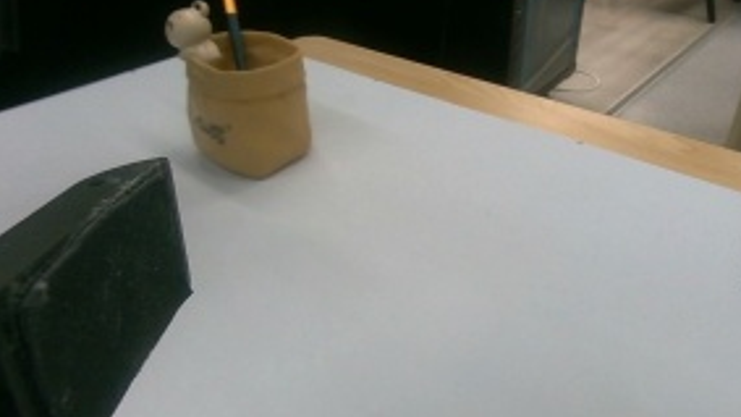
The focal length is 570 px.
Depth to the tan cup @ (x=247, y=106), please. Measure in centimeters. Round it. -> 35 centimeters
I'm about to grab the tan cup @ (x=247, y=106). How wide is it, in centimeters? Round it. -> 7 centimeters
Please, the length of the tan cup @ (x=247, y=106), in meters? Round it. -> 0.10 meters
